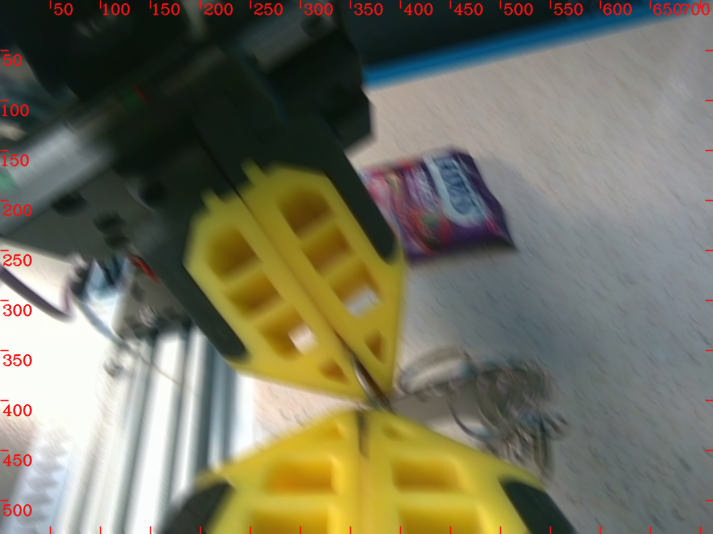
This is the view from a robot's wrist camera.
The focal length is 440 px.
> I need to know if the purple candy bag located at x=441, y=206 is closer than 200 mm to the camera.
Nope
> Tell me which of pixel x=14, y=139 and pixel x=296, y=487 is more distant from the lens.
pixel x=14, y=139
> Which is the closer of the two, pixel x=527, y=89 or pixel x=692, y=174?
pixel x=692, y=174
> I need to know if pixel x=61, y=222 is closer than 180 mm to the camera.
Yep
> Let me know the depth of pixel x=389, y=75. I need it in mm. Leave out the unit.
625
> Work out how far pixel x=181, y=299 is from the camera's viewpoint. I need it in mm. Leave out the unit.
101
